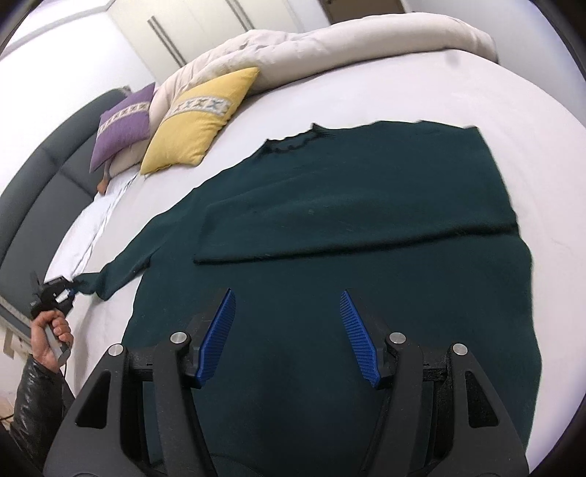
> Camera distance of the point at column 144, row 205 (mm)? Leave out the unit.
536
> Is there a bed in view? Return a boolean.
True
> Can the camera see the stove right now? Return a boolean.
False
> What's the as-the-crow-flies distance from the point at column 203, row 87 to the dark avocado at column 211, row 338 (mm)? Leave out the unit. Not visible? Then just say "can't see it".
can't see it
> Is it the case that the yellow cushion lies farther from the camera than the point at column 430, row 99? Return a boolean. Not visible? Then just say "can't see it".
True
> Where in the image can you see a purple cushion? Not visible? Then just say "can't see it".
column 121, row 128
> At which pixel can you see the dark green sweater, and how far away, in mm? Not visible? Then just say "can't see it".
column 348, row 257, 185 millimeters
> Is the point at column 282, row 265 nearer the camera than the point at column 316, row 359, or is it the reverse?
point at column 316, row 359
